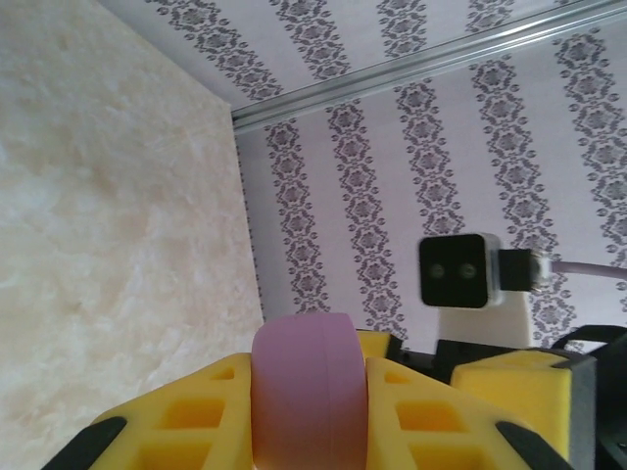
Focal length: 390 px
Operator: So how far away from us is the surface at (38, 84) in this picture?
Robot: About 34.1 cm.
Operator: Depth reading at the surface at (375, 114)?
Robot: About 73.3 cm.
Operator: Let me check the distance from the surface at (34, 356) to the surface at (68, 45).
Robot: About 30.1 cm.
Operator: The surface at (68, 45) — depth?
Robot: About 38.3 cm.
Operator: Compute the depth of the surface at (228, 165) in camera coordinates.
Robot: About 68.5 cm.
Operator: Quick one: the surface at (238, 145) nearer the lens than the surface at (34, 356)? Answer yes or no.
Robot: No.
